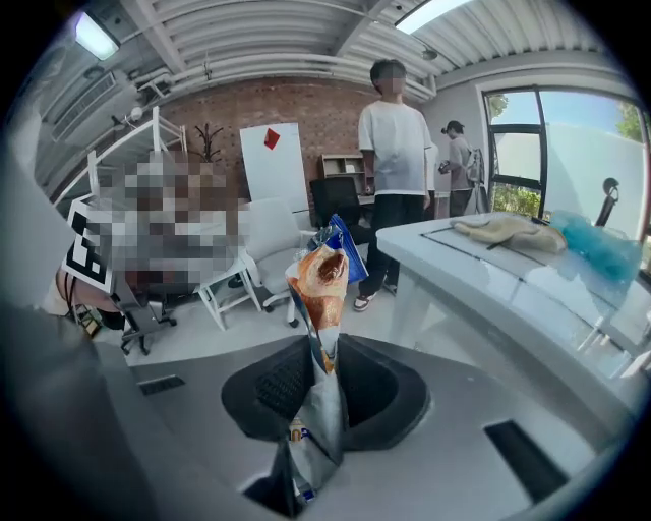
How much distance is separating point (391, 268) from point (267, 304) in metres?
1.04

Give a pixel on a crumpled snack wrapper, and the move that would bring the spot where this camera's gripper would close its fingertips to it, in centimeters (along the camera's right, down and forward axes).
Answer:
[319, 285], offset (0.3, -3.8, -0.8)

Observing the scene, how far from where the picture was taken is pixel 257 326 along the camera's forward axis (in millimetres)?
1085

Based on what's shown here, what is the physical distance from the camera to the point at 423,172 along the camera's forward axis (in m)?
0.79

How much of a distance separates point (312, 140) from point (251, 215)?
1.44m

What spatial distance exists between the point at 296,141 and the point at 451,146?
1815 mm

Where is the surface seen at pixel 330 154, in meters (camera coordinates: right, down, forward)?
(0.052, -1.472, 1.857)

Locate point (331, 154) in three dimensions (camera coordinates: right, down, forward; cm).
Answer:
(6.6, -147.6, 186.2)

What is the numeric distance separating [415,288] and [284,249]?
1.21 m

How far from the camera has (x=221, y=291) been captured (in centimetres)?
157.2

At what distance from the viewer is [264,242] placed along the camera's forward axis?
3.804 feet

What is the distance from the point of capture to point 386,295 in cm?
123.3

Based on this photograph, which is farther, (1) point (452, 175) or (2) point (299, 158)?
(1) point (452, 175)

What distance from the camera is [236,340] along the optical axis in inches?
38.10

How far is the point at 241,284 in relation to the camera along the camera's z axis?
1650mm

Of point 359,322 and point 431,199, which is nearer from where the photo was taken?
point 359,322

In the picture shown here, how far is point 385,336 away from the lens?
0.89 m

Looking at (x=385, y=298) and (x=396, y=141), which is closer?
(x=396, y=141)
